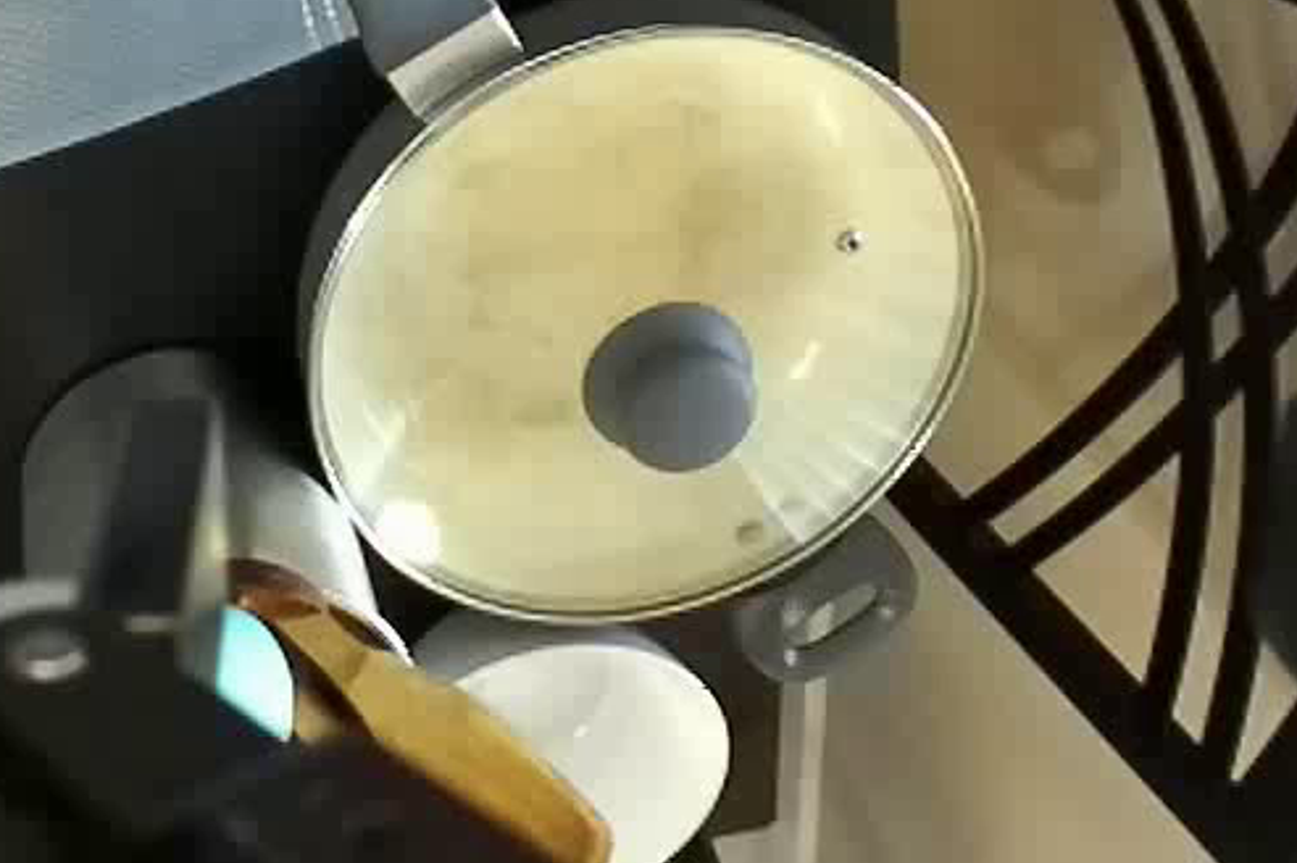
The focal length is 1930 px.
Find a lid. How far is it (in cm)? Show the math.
Position in the image: (648, 303)
Opposite edges: (314, 323), (974, 323)
Size in pixels = 974 - 314 = 660 px
True size ~ 26.2 cm
Depth = focal length * true size / size in pixels = 1930 * 26.2 / 660 = 76.6 cm
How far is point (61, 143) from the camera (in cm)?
72.5
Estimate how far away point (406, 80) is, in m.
0.678
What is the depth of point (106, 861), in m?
0.101
